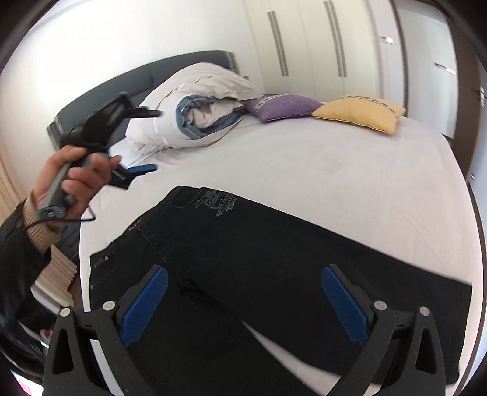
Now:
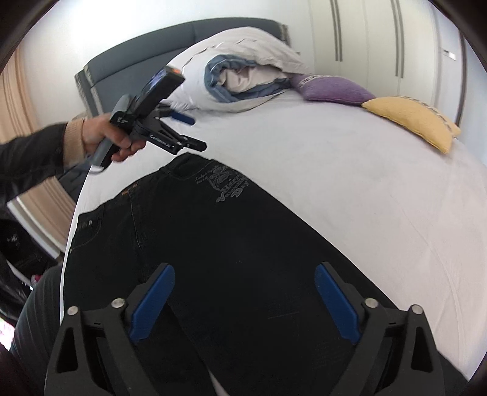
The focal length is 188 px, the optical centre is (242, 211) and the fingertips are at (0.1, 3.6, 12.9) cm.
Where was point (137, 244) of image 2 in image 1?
[163, 260]
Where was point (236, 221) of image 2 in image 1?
[236, 226]
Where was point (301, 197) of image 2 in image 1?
[279, 198]
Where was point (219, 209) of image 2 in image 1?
[220, 221]
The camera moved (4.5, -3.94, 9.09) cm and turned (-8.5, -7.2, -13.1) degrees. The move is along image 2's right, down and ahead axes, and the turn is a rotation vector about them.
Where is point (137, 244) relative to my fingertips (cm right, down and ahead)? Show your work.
Match in image 1: (163, 260)
Lens distortion: too large to triangulate
Depth: about 27.2 cm
Right of the camera: about -17.4 cm
Down from the camera: about 5.4 cm
Offset = (right, down, depth) - fingertips = (-17.4, 5.4, 27.2) - (0.1, 3.6, 12.9) = (-17.5, 1.8, 14.3) cm
Is that point where the fingertips would close? no
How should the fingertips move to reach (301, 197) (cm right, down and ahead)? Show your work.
Match in image 1: (279, 198)
Lens distortion: small
Without the rotation = (279, 198) rotated by (8.5, 7.2, 13.1) degrees = (310, 181)
Disparity in y = 181 - 197 = -16 px
Pixels from centre = 181 - 211 = -30 px
Depth = (focal length * move down - pixels from centre * move ahead) / disparity = (188 * (-3.94) - (-30) * 9.09) / (-16) = (-740.72 - (-272.7)) / (-16) = -468.02 / (-16) = 29.3 cm
Right of the camera: about 9.5 cm
Down from the camera: about -2.2 cm
Offset = (right, down, depth) - fingertips = (9.5, -2.2, 29.3) - (0.1, 3.6, 12.9) = (9.4, -5.8, 16.4) cm
Is that point where the fingertips would close? no
